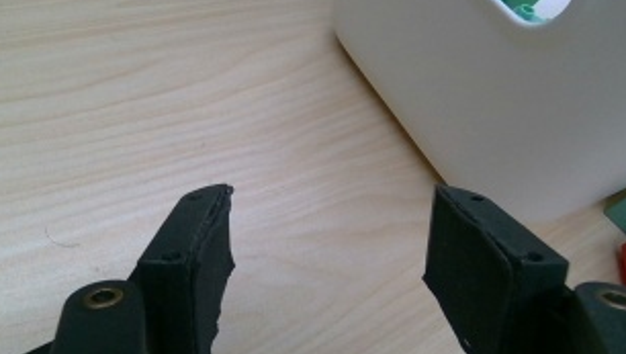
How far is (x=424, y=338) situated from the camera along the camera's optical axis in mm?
172

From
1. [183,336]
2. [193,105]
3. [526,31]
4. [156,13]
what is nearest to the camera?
[183,336]

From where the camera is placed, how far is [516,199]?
0.611ft

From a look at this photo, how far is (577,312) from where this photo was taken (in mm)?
69

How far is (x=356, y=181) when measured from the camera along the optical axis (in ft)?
0.689

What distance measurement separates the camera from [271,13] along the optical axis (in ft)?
0.880

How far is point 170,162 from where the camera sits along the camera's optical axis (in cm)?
19.3

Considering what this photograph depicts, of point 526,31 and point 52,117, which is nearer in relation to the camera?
point 526,31

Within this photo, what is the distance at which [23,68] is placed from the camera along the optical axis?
0.670ft

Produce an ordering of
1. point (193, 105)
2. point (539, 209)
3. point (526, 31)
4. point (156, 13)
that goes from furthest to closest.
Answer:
1. point (156, 13)
2. point (193, 105)
3. point (539, 209)
4. point (526, 31)

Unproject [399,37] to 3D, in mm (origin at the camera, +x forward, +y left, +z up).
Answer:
(204, -39, 62)

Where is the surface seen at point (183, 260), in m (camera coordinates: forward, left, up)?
(0.070, 0.021, -0.014)

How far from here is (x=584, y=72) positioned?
0.462ft

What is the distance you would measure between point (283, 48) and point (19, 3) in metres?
0.140

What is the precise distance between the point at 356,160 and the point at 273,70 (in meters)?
0.069

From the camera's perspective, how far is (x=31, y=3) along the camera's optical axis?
23.0cm

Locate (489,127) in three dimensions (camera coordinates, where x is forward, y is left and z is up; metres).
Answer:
(0.176, -0.068, 0.019)

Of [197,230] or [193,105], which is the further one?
[193,105]

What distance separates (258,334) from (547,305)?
0.108 meters

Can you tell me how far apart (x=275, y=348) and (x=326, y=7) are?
0.211 metres

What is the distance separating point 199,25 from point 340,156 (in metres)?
0.111

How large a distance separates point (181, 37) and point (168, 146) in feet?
0.244

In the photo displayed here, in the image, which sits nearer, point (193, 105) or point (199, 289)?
point (199, 289)
